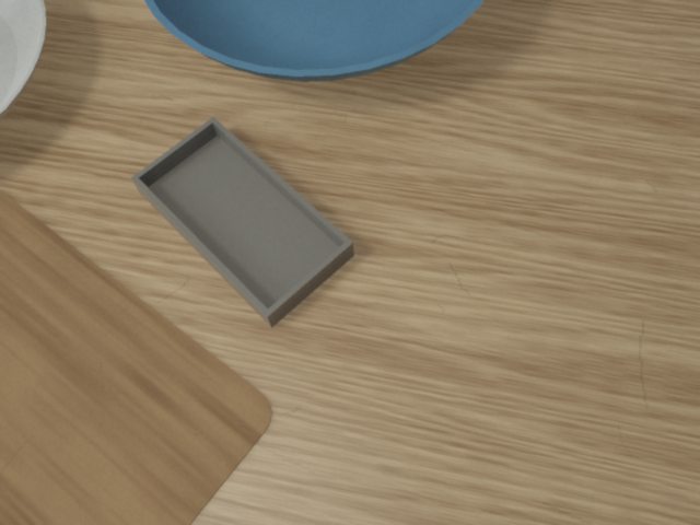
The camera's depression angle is 64 deg.
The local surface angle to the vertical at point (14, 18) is 56 deg.
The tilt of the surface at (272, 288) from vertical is 90 deg.
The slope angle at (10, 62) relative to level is 0 deg.
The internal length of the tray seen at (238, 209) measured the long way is 73 millimeters.
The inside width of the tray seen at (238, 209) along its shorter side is 35 millimeters.
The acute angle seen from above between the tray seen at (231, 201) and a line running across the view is 46 deg.
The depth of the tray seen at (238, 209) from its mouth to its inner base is 8 millimeters.
